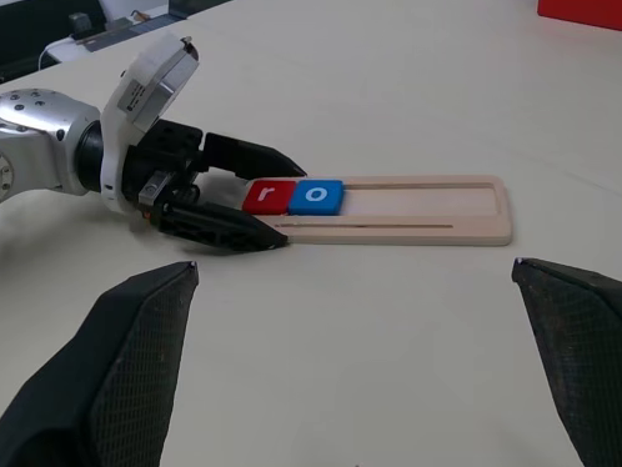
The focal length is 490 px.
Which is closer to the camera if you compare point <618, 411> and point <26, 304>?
Looks like point <618, 411>.

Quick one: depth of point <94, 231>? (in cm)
Approximately 34.8 centimetres.

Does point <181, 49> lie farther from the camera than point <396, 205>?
no

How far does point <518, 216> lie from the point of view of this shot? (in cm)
Maybe 30.1 centimetres.

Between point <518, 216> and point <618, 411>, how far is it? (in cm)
Around 24.8 centimetres.

